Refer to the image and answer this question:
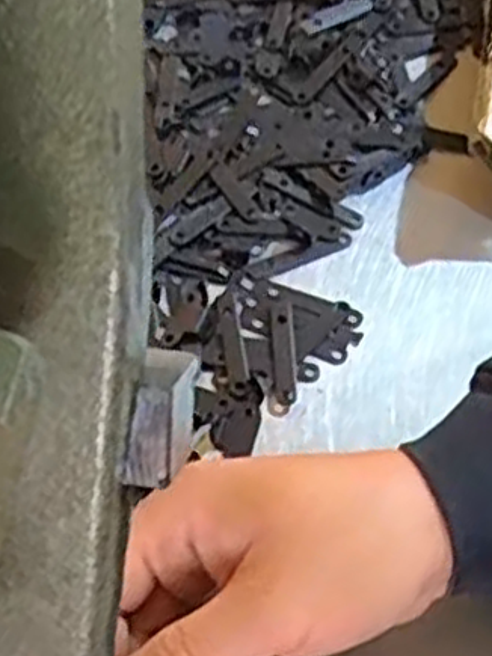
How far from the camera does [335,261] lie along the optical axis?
0.435 metres

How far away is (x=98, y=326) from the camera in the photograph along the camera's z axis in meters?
0.158

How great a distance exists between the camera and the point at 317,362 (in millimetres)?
406

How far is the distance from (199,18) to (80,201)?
0.391 metres

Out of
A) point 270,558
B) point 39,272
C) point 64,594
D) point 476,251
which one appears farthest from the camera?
point 476,251

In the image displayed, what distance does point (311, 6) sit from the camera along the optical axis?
51.8cm

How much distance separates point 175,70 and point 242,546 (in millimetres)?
302

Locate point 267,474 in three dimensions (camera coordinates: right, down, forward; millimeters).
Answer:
(6, 42, 275)

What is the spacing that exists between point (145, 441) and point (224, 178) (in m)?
0.296

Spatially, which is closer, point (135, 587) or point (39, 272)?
point (39, 272)

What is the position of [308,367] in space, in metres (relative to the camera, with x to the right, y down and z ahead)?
(0.026, 0.017, 0.404)

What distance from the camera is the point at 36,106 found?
0.148m

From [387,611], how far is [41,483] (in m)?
0.129

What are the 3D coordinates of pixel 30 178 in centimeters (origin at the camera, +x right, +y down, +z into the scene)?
(-3.2, -2.2, 15.2)

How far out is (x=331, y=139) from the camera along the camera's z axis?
467mm

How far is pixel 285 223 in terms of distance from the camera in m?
0.445

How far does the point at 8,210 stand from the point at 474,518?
0.166m

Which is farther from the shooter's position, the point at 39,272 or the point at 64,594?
the point at 64,594

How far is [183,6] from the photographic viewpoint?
525mm

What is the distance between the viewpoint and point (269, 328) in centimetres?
41.5

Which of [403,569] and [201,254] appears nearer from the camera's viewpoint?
[403,569]

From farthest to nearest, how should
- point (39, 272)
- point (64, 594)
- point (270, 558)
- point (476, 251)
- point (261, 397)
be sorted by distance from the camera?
point (476, 251) → point (261, 397) → point (270, 558) → point (64, 594) → point (39, 272)
